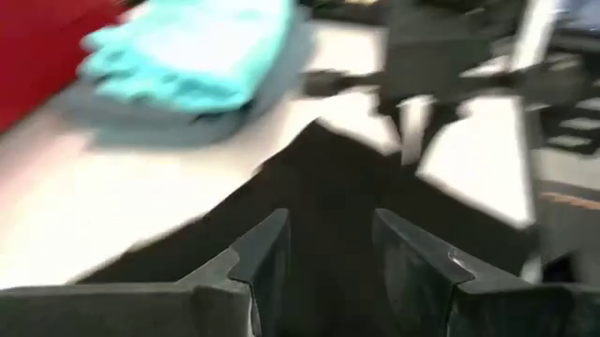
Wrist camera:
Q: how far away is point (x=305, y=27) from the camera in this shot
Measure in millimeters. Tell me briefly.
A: The camera is separated from point (x=305, y=27) by 557 millimeters.
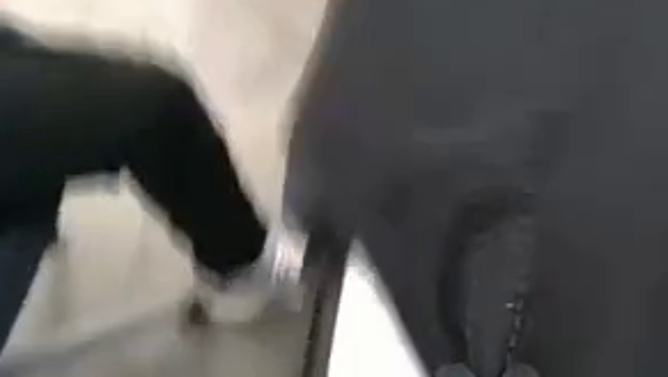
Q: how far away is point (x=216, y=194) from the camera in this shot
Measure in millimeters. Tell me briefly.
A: The camera is separated from point (x=216, y=194) by 1112 millimeters.
